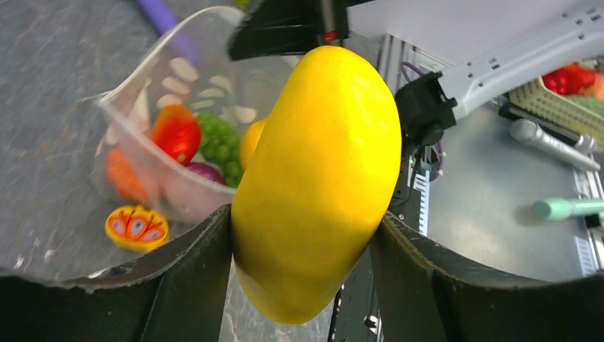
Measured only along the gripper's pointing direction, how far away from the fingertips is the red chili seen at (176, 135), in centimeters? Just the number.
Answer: 14.5
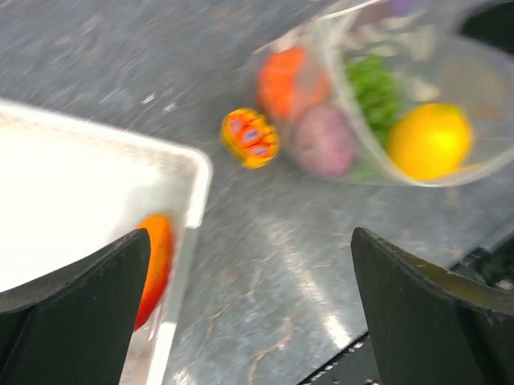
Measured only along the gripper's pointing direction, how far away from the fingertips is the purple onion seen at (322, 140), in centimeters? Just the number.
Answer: 16.5
